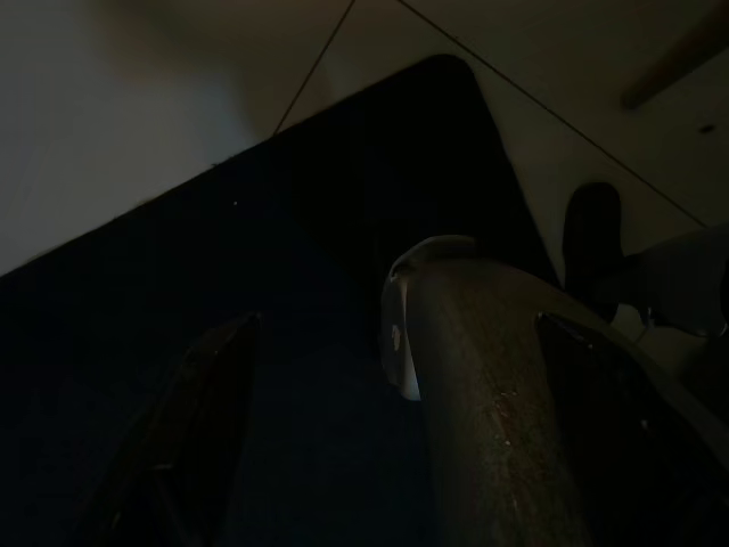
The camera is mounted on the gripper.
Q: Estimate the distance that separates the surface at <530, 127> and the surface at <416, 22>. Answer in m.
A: 0.185 metres
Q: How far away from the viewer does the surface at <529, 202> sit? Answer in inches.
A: 23.2 inches
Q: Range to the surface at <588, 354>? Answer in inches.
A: 3.5 inches
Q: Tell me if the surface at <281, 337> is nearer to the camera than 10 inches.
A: no
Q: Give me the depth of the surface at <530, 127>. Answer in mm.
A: 570 millimetres
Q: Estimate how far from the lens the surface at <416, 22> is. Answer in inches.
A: 21.5 inches
